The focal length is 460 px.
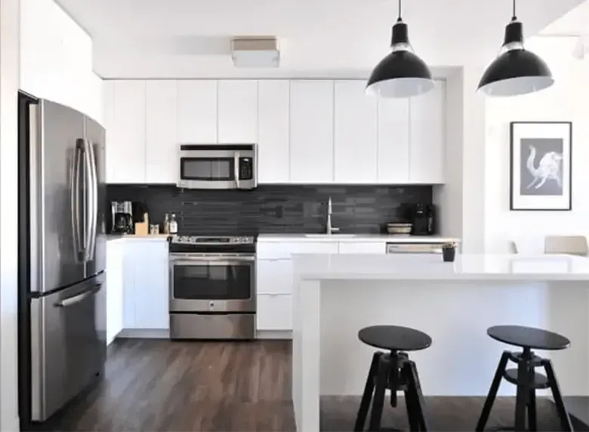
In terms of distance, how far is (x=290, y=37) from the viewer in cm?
339

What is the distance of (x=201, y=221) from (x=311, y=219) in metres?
1.16

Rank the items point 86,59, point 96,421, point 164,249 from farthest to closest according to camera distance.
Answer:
point 164,249
point 86,59
point 96,421

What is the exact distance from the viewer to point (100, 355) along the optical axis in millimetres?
3166

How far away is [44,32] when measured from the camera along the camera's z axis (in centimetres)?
261

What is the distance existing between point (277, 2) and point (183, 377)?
2586mm

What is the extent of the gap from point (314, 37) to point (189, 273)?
7.50 ft

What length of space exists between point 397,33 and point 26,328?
8.09 ft

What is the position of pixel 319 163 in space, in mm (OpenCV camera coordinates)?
(246, -510, 4461)

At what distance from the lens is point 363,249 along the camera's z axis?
4.16 m

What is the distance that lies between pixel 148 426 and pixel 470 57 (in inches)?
145

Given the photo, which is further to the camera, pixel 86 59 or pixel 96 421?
pixel 86 59

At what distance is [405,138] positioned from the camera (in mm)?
4449

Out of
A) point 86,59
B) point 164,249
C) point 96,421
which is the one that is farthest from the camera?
point 164,249

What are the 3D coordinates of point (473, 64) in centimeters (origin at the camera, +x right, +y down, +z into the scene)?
(158, -133, 404)

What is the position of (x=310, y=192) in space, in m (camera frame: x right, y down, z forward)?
(0.17, -0.24, 4.84)

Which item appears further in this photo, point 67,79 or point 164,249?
point 164,249

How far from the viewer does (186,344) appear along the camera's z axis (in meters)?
4.08

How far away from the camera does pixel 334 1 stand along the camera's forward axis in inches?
110

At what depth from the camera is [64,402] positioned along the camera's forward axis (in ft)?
8.54

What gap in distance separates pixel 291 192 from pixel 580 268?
9.97 ft

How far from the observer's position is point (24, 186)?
7.71 feet

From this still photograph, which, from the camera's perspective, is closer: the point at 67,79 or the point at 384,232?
the point at 67,79
